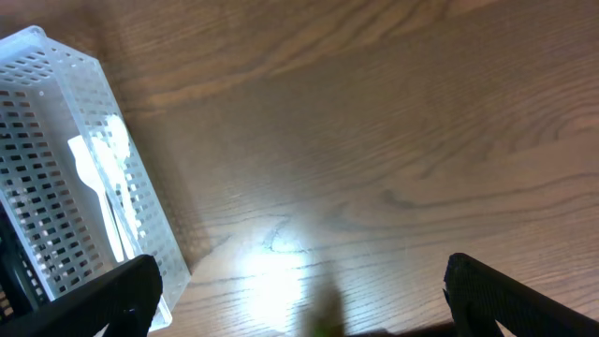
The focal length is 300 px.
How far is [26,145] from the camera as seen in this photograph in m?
0.369

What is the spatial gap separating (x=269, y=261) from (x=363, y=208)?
14.6 cm

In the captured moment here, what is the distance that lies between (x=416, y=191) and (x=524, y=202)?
0.135m

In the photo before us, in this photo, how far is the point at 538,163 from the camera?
370 mm

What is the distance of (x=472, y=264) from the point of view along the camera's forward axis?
0.086 metres

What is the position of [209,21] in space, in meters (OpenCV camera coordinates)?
(-0.108, -0.179, 0.373)

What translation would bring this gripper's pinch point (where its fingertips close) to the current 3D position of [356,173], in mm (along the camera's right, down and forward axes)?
(76, -27, 293)

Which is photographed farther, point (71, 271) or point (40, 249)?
point (71, 271)

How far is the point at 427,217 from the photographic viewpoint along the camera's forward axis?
0.389 m

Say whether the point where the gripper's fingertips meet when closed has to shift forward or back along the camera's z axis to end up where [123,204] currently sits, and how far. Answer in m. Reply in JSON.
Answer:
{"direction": "forward", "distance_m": 0.236}

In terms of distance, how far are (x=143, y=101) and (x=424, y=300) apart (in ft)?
1.489

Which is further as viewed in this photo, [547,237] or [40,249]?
[547,237]

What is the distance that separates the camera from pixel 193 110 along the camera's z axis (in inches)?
15.35

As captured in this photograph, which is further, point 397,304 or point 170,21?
point 397,304

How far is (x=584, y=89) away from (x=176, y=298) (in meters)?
0.546

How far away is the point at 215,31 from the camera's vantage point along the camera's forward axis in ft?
1.228

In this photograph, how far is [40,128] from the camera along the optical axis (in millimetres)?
390

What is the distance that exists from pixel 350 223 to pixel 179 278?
232 millimetres

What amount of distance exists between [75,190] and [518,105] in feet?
1.883

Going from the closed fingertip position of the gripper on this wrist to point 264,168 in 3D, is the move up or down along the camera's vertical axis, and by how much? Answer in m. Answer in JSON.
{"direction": "up", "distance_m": 0.034}

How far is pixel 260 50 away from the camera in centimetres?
37.4

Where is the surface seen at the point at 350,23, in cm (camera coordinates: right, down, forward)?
(6.5, -17.2, 36.3)

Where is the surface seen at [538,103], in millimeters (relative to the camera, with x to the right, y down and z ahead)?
(291, -76, 361)

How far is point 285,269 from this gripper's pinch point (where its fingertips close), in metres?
0.333

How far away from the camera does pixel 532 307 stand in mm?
63
